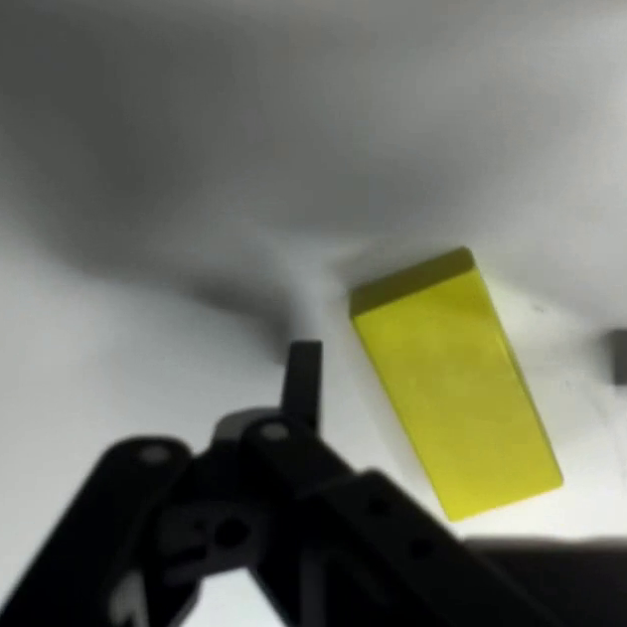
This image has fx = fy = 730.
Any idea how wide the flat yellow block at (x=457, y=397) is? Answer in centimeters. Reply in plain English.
About 2.9 cm across.
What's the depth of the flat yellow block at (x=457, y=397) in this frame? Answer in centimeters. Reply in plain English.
I'd say 15.9 cm.
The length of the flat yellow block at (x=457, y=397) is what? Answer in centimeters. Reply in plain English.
About 6.0 cm.
